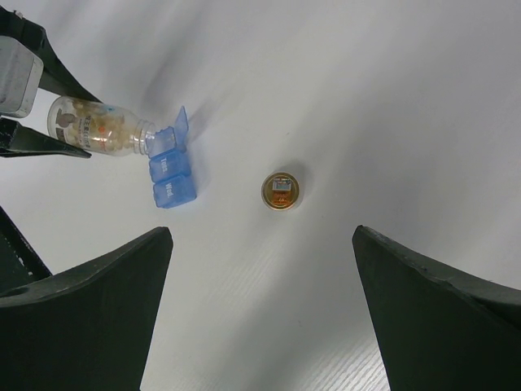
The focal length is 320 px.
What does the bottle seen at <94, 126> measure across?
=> ~4.8 centimeters.
